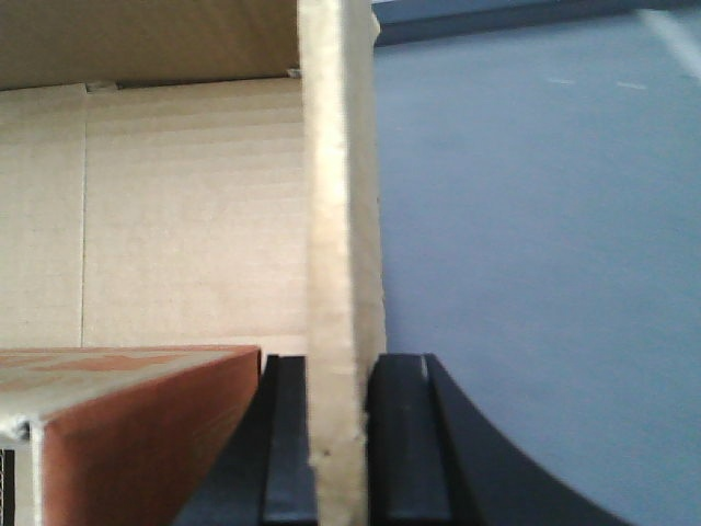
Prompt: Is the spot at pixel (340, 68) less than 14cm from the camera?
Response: Yes

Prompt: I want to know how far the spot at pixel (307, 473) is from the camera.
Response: 7.6cm

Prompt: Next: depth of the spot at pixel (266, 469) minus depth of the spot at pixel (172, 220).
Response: -20.7cm

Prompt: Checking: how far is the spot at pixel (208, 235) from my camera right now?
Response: 28.2cm

